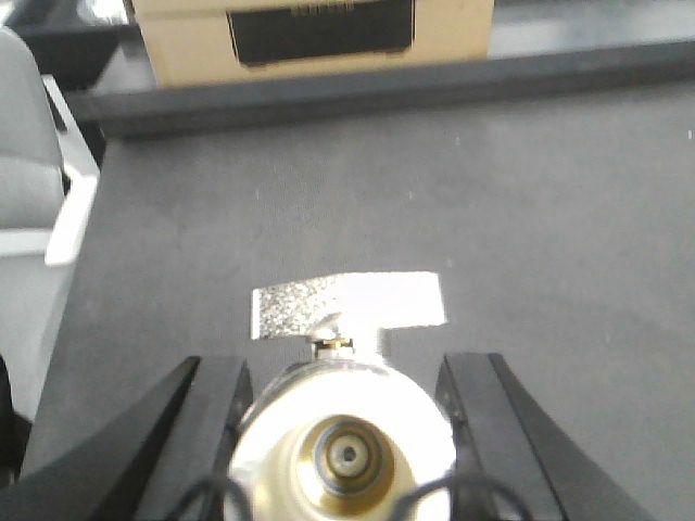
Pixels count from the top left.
far object the grey panel at (26, 165) vs the shiny steel valve at (342, 434): grey panel
camera range to the point at (531, 420) (centimeters): 9.1
lens-to-point at (293, 162) distance (centimeters): 73.2
